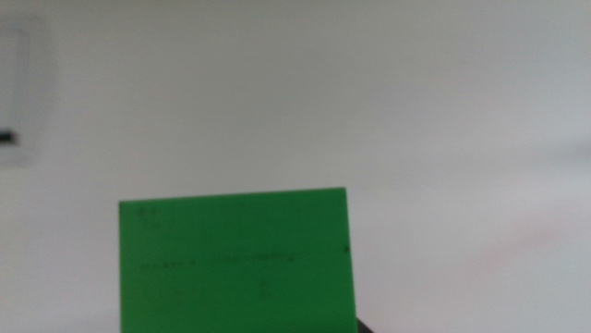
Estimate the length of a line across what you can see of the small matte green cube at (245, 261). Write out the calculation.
Real size ~ 5.1 cm
Opposite edges: (120, 263), (351, 260)
Apparent size = sqrt((351 - 120)**2 + (263 - 260)**2) = 231 px
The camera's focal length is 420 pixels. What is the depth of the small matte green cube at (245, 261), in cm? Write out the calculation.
Distance from the camera = focal length * real size / apparent size = 420 * 5.1 / 231 = 9.3 cm
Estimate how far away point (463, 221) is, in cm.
30.6
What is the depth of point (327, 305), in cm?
9.2
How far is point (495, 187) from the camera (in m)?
0.308
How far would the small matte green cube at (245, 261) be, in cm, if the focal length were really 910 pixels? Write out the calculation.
Distance from the camera = focal length * real size / apparent size = 910 * 5.1 / 231 = 20.1 cm
